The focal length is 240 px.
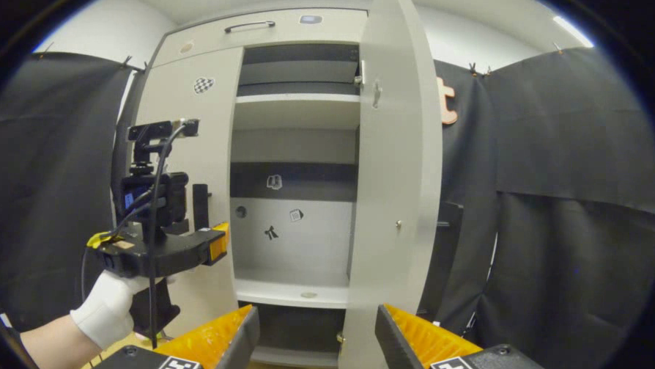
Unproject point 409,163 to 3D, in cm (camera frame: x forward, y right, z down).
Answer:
(16.7, 6.0, -1.9)

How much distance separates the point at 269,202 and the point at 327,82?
46.7cm

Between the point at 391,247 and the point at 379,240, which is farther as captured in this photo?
the point at 379,240

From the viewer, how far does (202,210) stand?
0.360 m

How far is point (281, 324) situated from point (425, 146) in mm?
726

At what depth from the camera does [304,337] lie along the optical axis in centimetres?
57.2

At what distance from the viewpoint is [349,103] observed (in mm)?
427

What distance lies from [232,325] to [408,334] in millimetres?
99

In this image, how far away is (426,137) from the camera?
0.464 ft

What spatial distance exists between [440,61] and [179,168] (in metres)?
1.253

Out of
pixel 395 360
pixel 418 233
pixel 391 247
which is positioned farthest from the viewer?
pixel 391 247

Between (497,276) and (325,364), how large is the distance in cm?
93.5

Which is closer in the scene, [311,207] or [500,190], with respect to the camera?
[311,207]

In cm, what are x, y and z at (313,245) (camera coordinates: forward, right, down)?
(71.8, -4.4, 21.7)

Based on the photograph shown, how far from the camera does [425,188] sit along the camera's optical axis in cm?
14.2

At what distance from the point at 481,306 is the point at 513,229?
500 mm

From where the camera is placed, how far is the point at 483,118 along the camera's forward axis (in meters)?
0.940

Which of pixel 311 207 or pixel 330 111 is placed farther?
pixel 311 207

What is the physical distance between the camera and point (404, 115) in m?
0.179

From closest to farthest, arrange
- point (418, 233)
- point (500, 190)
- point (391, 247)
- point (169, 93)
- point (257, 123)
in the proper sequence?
point (418, 233), point (391, 247), point (169, 93), point (257, 123), point (500, 190)

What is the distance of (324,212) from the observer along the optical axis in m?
0.714

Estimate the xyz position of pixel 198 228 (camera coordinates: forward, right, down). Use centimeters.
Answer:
(36.0, -22.6, 8.0)

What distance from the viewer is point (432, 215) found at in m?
0.141
